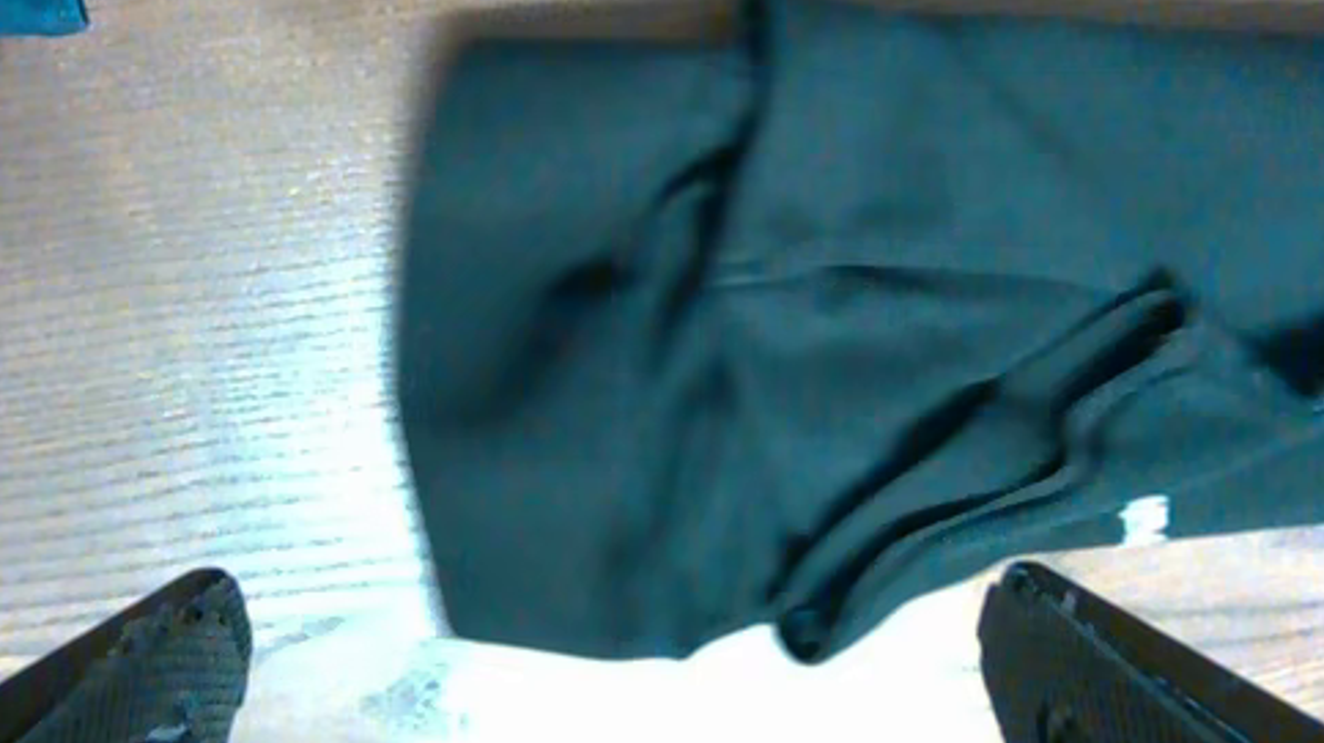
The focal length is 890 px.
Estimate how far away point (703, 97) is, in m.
0.237
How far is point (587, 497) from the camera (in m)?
0.261
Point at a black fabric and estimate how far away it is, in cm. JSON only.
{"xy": [889, 286], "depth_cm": 26.0}
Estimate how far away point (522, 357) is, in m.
0.250
